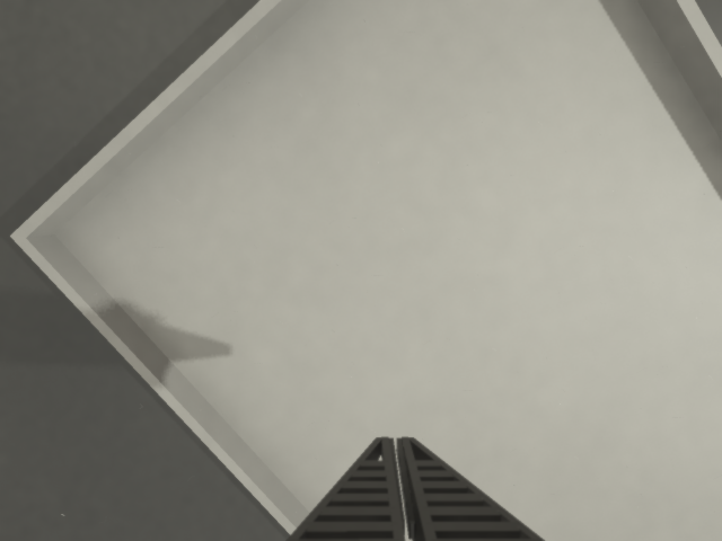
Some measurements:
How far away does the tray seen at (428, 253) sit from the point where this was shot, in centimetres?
It's about 15.0 centimetres away.
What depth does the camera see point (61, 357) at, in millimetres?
About 168 millimetres from the camera.
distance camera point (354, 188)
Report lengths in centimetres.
Looks like 14.7 centimetres.
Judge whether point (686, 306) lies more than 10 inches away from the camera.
Nope
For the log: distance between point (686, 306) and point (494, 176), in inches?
3.6 inches
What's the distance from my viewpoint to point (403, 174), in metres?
Point (403, 174) sits about 0.145 metres away.
